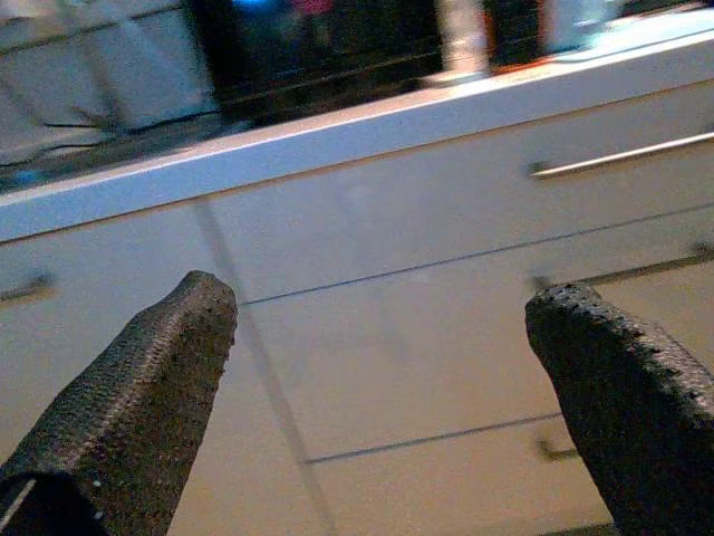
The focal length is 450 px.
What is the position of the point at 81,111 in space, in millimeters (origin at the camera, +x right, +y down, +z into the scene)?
(-557, -310, 903)

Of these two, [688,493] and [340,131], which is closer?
[688,493]

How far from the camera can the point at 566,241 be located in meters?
0.487

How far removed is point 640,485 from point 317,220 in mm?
420

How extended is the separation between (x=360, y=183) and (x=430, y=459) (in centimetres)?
41.1

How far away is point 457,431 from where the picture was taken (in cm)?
61.1

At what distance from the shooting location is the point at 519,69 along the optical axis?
46.5cm

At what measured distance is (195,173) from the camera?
0.441 meters

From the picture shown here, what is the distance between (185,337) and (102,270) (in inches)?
19.15

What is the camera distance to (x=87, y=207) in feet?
1.476

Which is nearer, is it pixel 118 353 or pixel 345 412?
pixel 118 353

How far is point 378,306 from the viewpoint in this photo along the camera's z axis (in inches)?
20.46

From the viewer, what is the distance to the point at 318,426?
1.966ft

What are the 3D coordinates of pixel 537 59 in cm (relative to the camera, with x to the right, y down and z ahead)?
(19.8, -22.5, 49.1)

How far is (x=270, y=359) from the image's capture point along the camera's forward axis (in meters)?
0.548

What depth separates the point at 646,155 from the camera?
43.4 centimetres

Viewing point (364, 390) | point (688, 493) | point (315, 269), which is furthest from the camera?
point (364, 390)

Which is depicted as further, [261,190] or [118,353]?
[261,190]

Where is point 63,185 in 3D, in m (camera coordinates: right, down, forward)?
(-0.304, -0.081, 0.462)

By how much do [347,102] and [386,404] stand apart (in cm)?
38.6

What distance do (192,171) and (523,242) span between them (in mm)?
353

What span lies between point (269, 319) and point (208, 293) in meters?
0.445

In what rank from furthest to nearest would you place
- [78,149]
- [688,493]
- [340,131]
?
[78,149] → [340,131] → [688,493]
